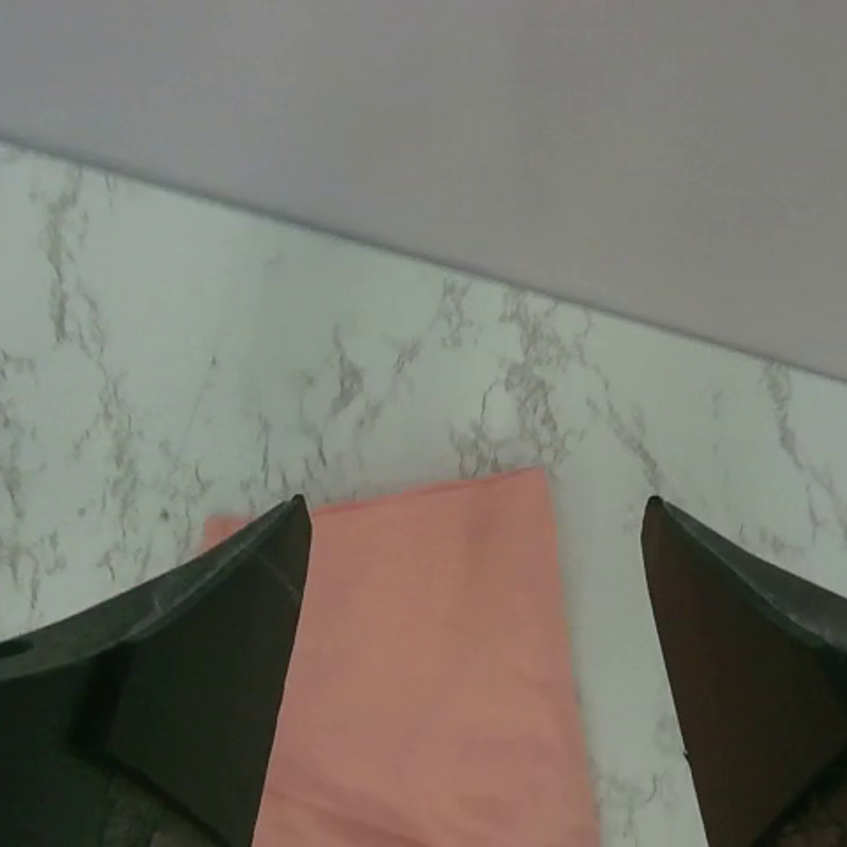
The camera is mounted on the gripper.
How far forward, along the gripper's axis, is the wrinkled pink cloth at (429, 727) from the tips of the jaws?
Approx. 2.3 cm
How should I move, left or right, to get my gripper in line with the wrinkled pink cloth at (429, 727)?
Left
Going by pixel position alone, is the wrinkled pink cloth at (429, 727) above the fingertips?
No
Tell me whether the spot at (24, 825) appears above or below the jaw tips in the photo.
Below
